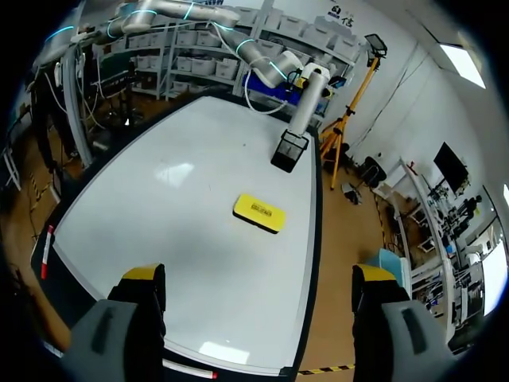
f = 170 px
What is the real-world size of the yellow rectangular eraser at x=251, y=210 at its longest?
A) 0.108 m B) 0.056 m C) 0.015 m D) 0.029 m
A)
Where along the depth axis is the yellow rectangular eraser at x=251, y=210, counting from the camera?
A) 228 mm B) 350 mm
B)
